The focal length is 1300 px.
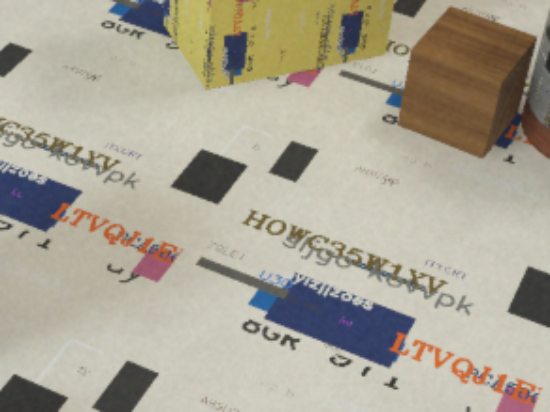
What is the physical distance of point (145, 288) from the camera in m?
0.518

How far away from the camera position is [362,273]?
53.5cm

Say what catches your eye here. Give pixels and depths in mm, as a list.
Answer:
- block (466,81): 579 mm

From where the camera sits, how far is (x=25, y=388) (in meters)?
0.474

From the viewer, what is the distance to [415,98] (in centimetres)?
59.8
